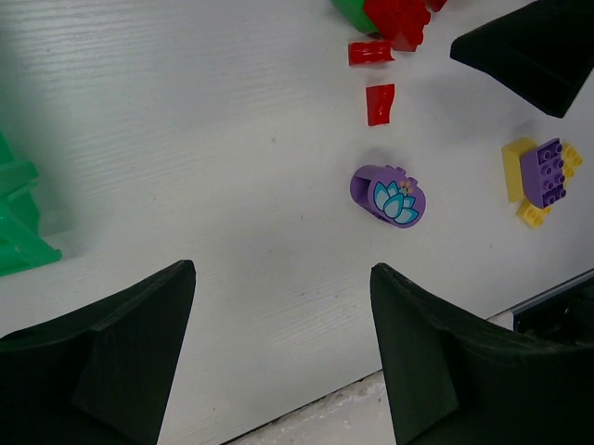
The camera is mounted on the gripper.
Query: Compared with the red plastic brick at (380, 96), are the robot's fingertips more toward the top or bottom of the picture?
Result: bottom
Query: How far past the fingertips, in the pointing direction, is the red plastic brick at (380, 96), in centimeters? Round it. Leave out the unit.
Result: 19
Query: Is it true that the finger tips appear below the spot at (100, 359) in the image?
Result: no
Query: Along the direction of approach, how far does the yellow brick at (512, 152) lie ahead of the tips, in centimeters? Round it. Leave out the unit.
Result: 21
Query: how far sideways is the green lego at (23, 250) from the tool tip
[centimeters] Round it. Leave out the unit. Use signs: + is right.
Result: -14
